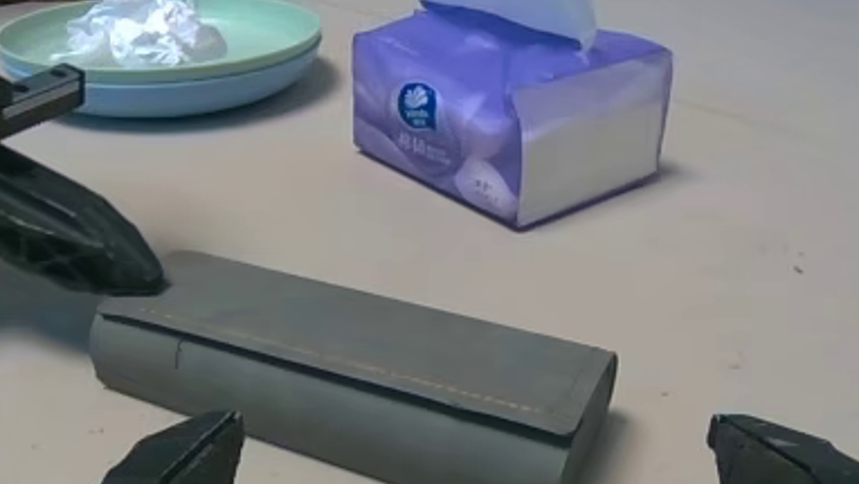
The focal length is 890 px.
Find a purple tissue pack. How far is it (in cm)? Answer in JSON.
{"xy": [513, 115], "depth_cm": 35.4}
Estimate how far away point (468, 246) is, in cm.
36.3
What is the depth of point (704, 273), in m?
0.348
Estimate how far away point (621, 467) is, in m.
0.250
